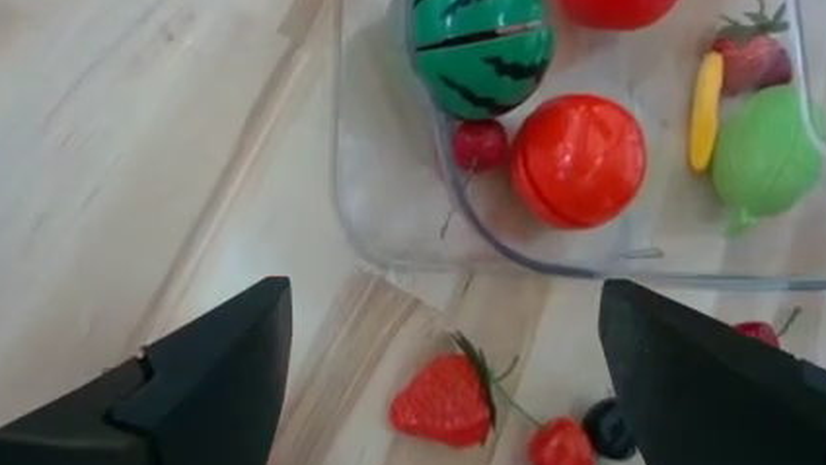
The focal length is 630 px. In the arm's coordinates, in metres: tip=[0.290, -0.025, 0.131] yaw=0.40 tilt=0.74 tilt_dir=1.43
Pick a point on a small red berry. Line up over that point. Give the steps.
Small red berry: at (478, 143)
Going straight down, the gripper lands at: (265, 336)
Offset right in the picture ≈ 0.075 m
Offset up in the picture ≈ 0.076 m
Picture right, in the arm's axes = (cos(yaw), sin(yaw)) = (cos(0.40), sin(0.40)) = (0.921, 0.389)
Picture up, in the arm's axes = (-sin(yaw), cos(yaw)) = (-0.389, 0.921)
Move = offset right × picture right + offset up × picture up = 0.075 × (0.921, 0.389) + 0.076 × (-0.389, 0.921) = (0.040, 0.099) m
Target = tip + move = (0.290, -0.025) + (0.040, 0.099) = (0.330, 0.074) m
Length of the move = √(0.040² + 0.099²) = 0.107 m
Lined up to begin with (within 0.02 m)? 0.107 ≥ 0.02, so no
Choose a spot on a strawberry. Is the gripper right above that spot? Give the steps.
Strawberry: at (445, 413)
Going straight down, the gripper lands at: (265, 336)
Offset right in the picture ≈ 0.059 m
Offset up in the picture ≈ -0.026 m
Picture right, in the arm's axes = (cos(yaw), sin(yaw)) = (cos(0.40), sin(0.40)) = (0.921, 0.389)
Picture up, in the arm's axes = (-sin(yaw), cos(yaw)) = (-0.389, 0.921)
Move = offset right × picture right + offset up × picture up = 0.059 × (0.921, 0.389) + (-0.026) × (-0.389, 0.921) = (0.064, -0.001) m
Target = tip + move = (0.290, -0.025) + (0.064, -0.001) = (0.354, -0.026) m
Length of the move = √(0.064² + (-0.001)²) = 0.064 m
Lined up (within 0.02 m)? 0.064 ≥ 0.02, so no
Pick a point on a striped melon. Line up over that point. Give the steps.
Striped melon: at (484, 34)
Going straight down, the gripper lands at: (265, 336)
Offset right in the picture ≈ 0.055 m
Offset up in the picture ≈ 0.098 m
Picture right, in the arm's axes = (cos(yaw), sin(yaw)) = (cos(0.40), sin(0.40)) = (0.921, 0.389)
Picture up, in the arm's axes = (-sin(yaw), cos(yaw)) = (-0.389, 0.921)
Move = offset right × picture right + offset up × picture up = 0.055 × (0.921, 0.389) + 0.098 × (-0.389, 0.921) = (0.013, 0.112) m
Target = tip + move = (0.290, -0.025) + (0.013, 0.112) = (0.303, 0.087) m
Length of the move = √(0.013² + 0.112²) = 0.113 m
Lined up to begin with (within 0.02 m)? 0.113 ≥ 0.02, so no
